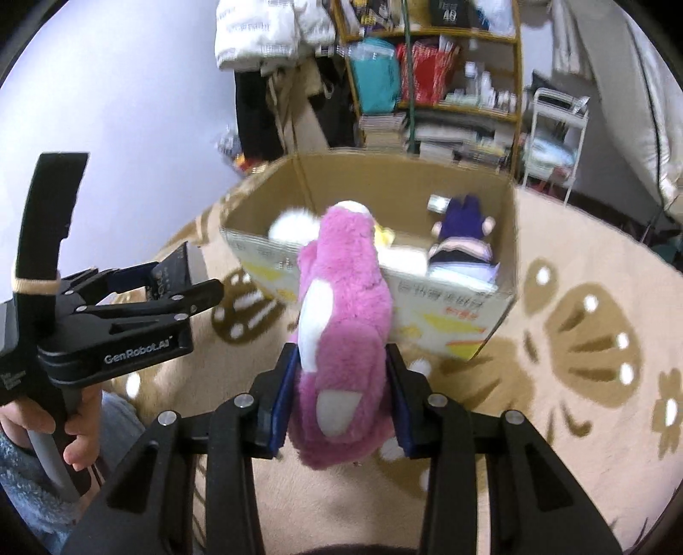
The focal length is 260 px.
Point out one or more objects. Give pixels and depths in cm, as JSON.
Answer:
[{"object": "pink plush toy", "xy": [342, 337], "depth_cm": 8.7}, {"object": "purple doll", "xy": [463, 239], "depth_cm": 22.4}]

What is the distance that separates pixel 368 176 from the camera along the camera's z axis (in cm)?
27.0

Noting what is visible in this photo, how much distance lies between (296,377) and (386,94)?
107.0 cm

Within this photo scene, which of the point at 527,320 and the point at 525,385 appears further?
the point at 527,320

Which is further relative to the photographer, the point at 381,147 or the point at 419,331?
the point at 381,147

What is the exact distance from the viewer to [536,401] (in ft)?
0.558

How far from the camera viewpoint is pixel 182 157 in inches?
37.02

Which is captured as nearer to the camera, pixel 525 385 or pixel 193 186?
pixel 525 385

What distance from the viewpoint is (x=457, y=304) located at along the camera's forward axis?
155mm

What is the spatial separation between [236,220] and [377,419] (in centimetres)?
21.6

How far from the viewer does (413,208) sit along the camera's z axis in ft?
0.911

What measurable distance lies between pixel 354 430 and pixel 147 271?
0.205m

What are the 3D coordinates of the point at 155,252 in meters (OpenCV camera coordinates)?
(-0.877, -0.148, 1.023)

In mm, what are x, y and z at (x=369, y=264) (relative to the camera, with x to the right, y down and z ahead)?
(11, -7, 100)

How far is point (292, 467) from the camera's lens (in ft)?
0.599

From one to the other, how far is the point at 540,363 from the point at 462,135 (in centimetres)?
99.6

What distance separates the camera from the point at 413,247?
302 mm

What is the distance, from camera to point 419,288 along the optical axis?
6.26 inches
